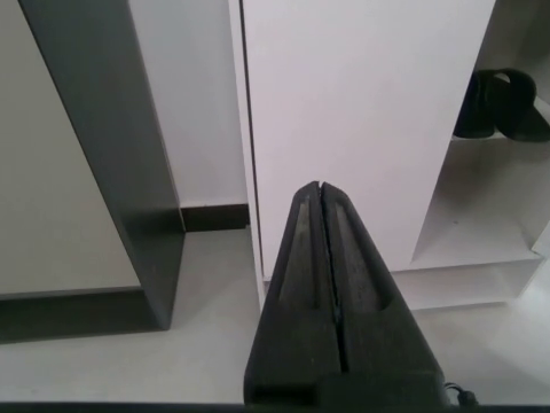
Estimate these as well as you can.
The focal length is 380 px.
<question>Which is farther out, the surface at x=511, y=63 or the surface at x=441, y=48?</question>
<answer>The surface at x=511, y=63 lies farther out.</answer>
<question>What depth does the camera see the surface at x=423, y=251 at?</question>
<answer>I'd say 67.3 centimetres.</answer>
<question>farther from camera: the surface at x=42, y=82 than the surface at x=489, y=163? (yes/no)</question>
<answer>No</answer>
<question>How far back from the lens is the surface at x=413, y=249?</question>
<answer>It's about 63.8 centimetres away.</answer>
